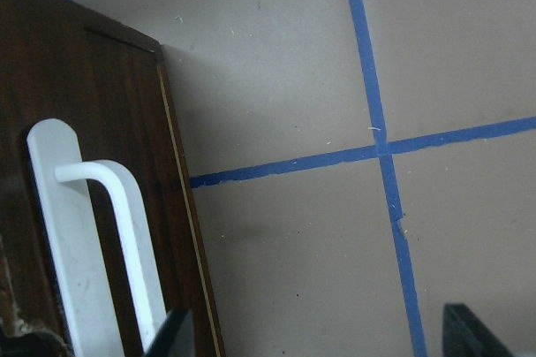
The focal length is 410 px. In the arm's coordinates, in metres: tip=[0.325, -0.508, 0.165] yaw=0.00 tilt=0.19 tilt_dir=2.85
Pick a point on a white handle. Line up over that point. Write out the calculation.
White handle: pixel (94, 244)
Spot straight below the gripper: (338, 231)
Error right in the image ≈ -0.107 m
Error up in the image ≈ 0.021 m (as if seen from straight overhead; perspective puts the point's pixel below the landing spot)
Image right, in the arm's axes = (cos(yaw), sin(yaw)) = (cos(0.00), sin(0.00)) = (1.000, 0.000)
Image up, in the arm's axes = (-sin(yaw), cos(yaw)) = (0.000, 1.000)
Move = error right * image right + error up * image up = -0.107 * (1.000, 0.000) + 0.021 * (0.000, 1.000) = (-0.107, 0.021) m
Target = tip + move = (0.325, -0.508) + (-0.107, 0.021) = (0.218, -0.487) m
Length of the move = sqrt((-0.107)^2 + 0.021^2) = 0.109 m
Lined up before moving (within 0.02 m)? 0.109 >= 0.02, so no
